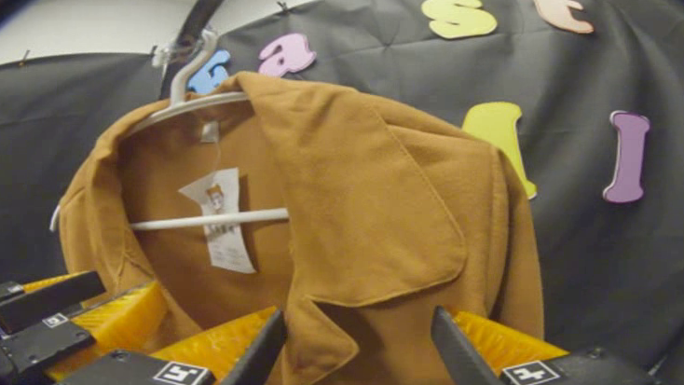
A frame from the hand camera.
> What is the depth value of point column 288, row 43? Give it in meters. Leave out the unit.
0.721
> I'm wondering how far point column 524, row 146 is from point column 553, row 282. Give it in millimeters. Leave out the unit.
382
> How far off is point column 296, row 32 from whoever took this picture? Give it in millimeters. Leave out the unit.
706
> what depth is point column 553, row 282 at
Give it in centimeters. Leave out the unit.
50.6
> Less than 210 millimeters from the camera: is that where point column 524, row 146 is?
no
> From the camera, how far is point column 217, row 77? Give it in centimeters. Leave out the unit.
85.5
